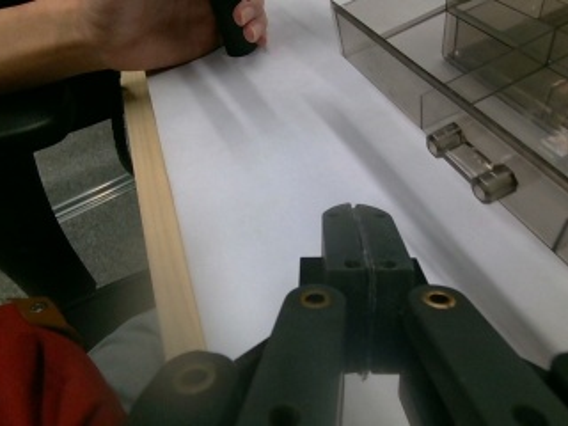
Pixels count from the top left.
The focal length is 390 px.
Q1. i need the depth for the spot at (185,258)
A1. 18.9 cm

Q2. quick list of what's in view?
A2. gripper jaws, clear divided plastic case, hand holding a black object, white work surface, light wood edge, red fabric

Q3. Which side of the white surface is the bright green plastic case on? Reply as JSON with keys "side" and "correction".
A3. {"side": "right", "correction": "the case is see-through with a smoky tint, not bright green"}

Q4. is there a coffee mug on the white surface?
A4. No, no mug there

